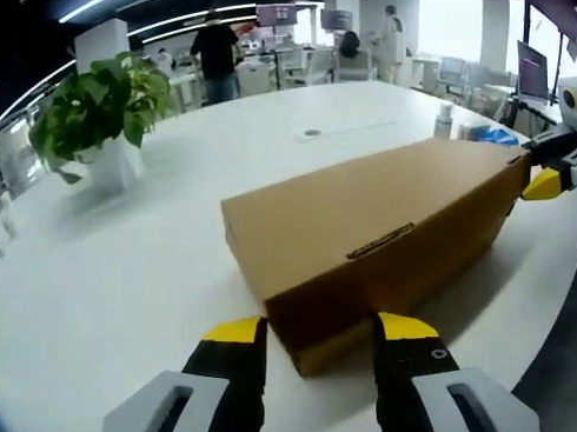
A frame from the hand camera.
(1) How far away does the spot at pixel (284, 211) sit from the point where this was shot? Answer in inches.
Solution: ~6.3in.
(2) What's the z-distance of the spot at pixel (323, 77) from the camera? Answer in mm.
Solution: ~2479mm.
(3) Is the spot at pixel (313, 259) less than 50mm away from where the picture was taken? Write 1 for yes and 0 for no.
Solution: 0
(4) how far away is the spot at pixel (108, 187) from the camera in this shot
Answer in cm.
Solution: ~46.6cm.
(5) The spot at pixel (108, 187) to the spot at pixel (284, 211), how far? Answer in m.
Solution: ~0.521m.
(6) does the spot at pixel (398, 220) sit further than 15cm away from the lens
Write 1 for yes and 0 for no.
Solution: 0
